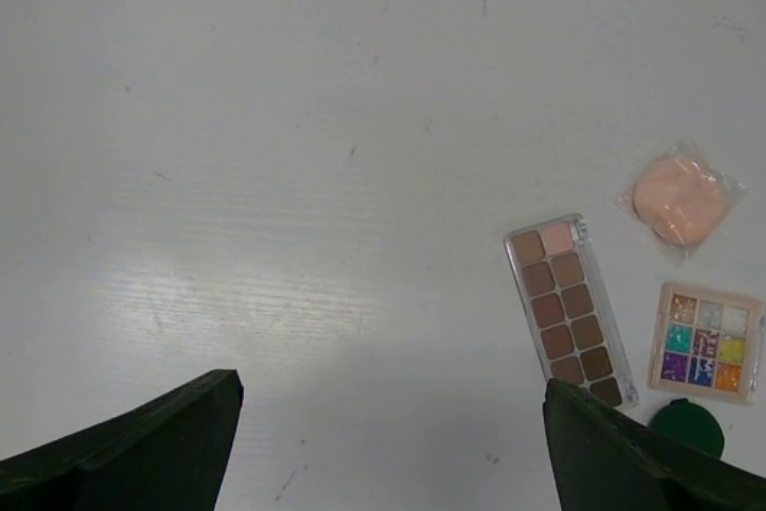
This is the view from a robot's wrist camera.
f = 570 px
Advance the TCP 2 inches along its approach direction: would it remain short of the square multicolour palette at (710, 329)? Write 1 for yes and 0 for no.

1

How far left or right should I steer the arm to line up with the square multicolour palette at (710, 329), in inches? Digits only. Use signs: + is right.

8.0

